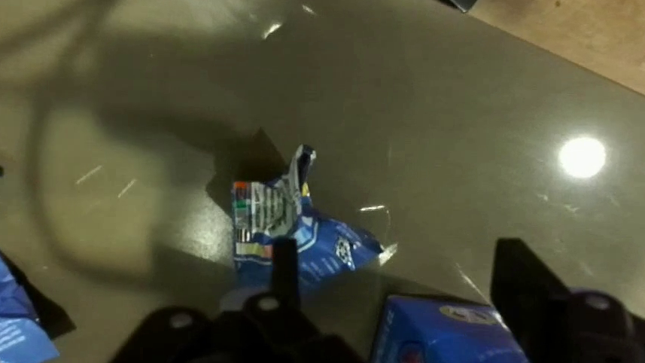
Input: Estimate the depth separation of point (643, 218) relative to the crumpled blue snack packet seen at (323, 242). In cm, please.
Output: 5.0 centimetres
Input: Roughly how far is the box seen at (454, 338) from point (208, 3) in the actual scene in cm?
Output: 17.6 centimetres
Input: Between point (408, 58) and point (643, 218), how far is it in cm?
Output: 14.7 centimetres
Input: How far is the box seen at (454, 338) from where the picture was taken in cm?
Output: 23.0 centimetres
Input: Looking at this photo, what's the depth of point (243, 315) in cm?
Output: 12.1 centimetres
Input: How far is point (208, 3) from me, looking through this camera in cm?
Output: 24.0 centimetres
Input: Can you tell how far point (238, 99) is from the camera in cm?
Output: 25.0 centimetres
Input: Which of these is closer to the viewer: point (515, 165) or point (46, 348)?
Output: Point (46, 348)
